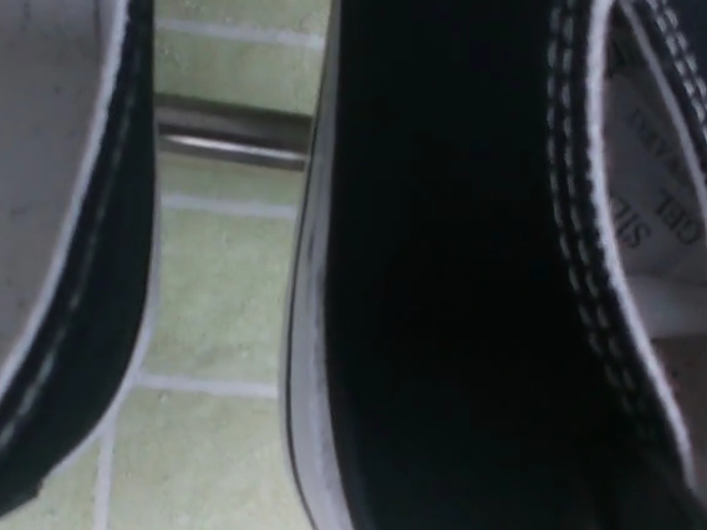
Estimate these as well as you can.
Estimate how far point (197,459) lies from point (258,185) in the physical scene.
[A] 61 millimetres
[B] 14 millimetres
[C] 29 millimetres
A
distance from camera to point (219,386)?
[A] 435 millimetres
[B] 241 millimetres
B
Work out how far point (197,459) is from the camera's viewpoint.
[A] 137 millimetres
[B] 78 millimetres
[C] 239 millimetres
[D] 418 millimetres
C
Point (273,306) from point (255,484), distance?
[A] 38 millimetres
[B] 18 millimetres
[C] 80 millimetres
A
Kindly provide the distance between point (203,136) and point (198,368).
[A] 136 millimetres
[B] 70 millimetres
B
